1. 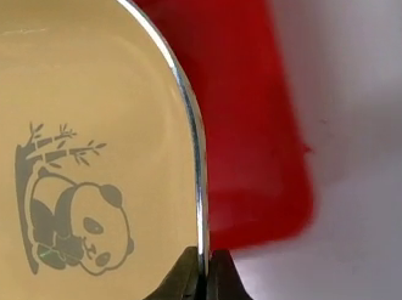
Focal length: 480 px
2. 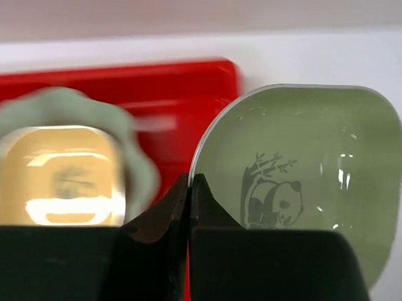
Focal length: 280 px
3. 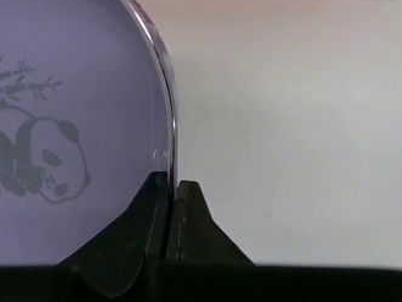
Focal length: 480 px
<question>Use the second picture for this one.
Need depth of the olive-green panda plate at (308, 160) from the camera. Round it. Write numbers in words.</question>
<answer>seven inches</answer>
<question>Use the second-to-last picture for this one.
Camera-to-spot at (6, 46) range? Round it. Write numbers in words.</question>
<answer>fifteen inches</answer>
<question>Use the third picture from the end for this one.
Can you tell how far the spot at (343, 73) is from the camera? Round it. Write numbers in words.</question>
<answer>thirteen inches</answer>
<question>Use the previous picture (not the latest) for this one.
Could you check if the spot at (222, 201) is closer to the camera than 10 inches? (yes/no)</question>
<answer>yes</answer>
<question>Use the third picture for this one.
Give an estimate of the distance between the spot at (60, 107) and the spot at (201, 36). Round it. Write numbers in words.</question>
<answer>nine inches</answer>
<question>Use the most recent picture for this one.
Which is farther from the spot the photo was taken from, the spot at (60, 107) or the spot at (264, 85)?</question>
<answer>the spot at (264, 85)</answer>
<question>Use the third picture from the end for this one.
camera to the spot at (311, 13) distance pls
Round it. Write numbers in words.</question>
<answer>fourteen inches</answer>
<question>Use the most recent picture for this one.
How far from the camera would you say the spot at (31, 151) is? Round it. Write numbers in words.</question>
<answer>seven inches</answer>
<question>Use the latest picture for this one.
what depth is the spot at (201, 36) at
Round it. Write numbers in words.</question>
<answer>fifteen inches</answer>
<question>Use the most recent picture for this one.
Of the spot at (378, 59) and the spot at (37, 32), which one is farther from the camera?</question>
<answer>the spot at (378, 59)</answer>
